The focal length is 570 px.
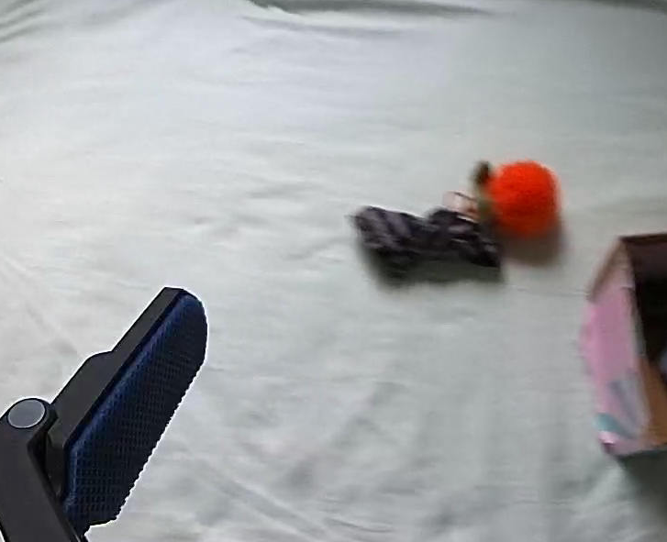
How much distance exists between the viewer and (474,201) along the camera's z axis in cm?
50.1

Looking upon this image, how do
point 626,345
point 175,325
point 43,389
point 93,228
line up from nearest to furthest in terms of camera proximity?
point 175,325
point 626,345
point 43,389
point 93,228

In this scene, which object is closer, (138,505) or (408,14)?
(138,505)

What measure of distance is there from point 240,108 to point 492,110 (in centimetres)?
28.3

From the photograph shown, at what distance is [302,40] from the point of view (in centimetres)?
64.8

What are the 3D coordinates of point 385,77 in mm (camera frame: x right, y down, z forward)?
(57, -221, 616)

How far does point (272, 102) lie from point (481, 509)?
0.466 meters

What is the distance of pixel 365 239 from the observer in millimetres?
510

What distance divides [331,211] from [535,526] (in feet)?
1.133

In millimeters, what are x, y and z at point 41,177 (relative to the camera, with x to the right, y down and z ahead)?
(-344, -89, 589)

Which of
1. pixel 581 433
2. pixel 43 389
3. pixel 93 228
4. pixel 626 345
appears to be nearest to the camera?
pixel 626 345

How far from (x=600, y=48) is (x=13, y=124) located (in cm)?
76.4

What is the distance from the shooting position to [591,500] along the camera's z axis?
411mm

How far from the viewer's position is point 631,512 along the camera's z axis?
0.400 meters

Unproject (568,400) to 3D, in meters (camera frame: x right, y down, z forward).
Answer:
(0.196, 0.119, 0.451)

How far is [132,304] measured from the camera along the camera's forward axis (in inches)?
20.51

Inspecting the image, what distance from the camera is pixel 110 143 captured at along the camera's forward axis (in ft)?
1.978

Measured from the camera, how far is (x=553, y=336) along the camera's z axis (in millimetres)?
478

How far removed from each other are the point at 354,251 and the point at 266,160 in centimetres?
14.0

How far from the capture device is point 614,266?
0.411 m

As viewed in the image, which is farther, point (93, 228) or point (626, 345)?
point (93, 228)

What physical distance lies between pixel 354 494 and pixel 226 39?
53.7cm

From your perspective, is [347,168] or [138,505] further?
[347,168]
